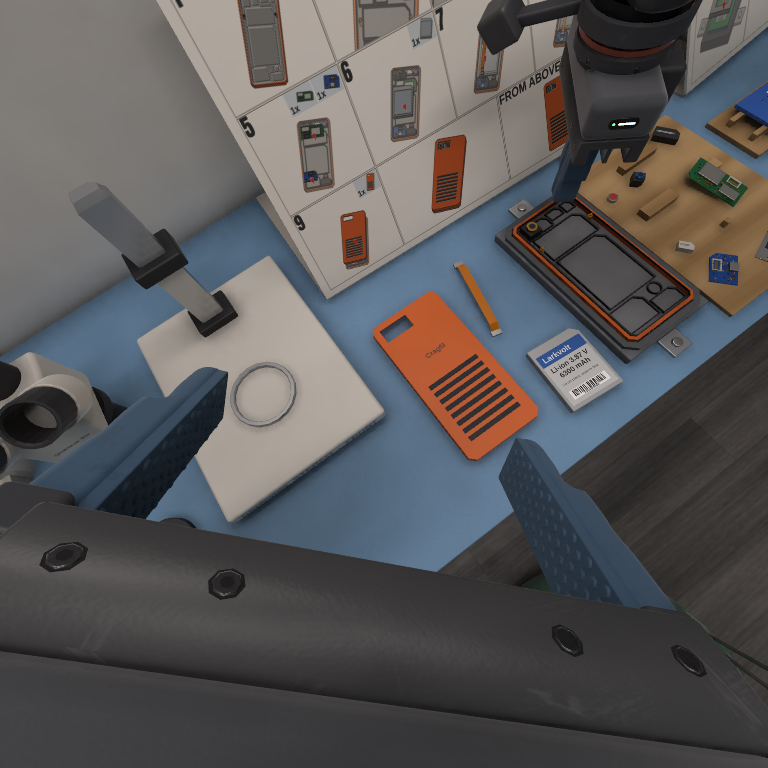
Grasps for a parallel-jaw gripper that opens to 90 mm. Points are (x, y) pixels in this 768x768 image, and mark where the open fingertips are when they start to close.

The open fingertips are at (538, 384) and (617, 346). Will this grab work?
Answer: No

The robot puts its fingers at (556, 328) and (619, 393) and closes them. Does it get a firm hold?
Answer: Yes

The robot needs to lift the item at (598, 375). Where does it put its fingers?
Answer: [[547, 333], [597, 408]]

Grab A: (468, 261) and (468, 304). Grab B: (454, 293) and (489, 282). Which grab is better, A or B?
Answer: B

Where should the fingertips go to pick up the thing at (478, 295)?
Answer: [[463, 302], [489, 291]]

